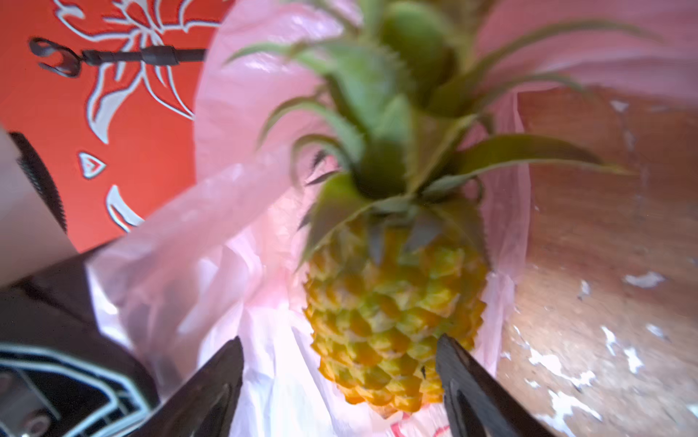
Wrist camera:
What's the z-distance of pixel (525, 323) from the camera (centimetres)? Depth: 14.3 cm.
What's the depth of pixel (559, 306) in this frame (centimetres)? Pixel (559, 306) sits about 12.9 cm away.
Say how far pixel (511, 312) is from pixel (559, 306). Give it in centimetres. My estimate is 2.5 cm.
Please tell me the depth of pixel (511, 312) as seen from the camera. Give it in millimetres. About 148 mm from the camera.
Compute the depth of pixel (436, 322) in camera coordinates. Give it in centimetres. The camera is 8.8 cm from pixel (436, 322).
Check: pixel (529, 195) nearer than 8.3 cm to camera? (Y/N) N
